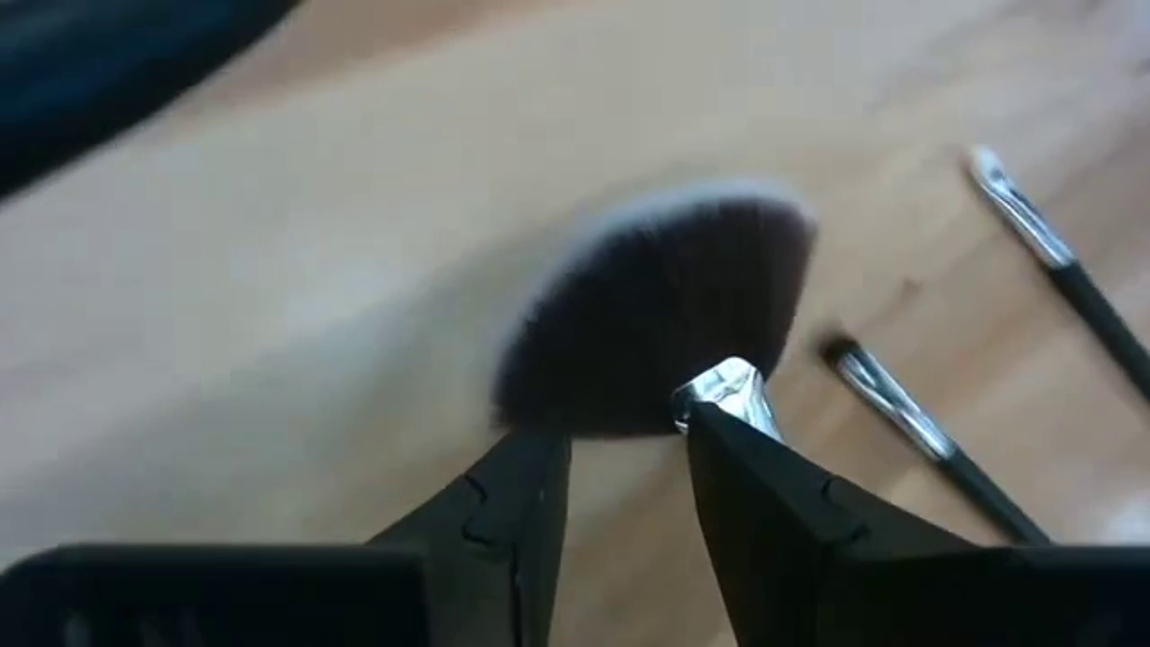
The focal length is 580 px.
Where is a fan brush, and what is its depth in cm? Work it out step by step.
Position in the image: (656, 333)
Endpoints: (648, 195), (659, 432)
Size in the image = √((659 − 648)² + (432 − 195)²) = 237 px
True size ≈ 5.3 cm
Distance from the camera = focal length × true size / size in the image = 580 × 5.3 / 237 = 13.0 cm
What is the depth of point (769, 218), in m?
0.141
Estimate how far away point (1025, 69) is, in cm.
17.6
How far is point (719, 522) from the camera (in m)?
0.089
